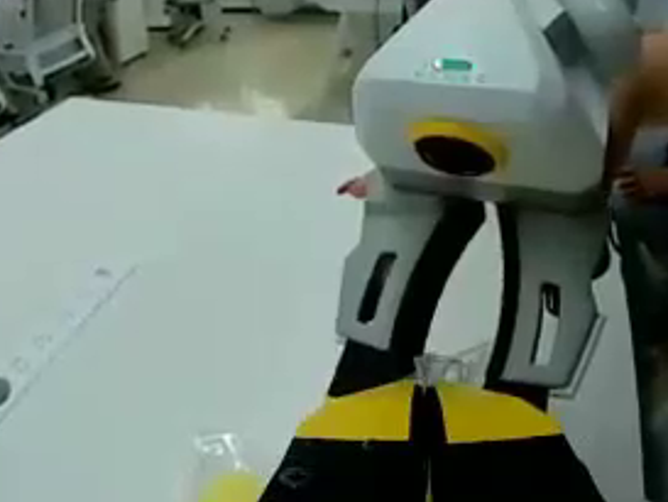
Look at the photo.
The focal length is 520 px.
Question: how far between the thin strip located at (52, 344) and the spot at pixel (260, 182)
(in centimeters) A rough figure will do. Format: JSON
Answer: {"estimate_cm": 39}

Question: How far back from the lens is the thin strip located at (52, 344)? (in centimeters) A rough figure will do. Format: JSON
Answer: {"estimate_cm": 52}

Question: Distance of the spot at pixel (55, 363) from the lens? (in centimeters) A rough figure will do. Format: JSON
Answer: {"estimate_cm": 50}

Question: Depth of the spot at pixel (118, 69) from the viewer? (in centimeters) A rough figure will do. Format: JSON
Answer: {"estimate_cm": 380}

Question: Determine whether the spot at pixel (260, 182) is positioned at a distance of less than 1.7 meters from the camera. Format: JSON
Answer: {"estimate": true}

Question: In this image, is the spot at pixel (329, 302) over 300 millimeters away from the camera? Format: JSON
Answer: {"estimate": true}

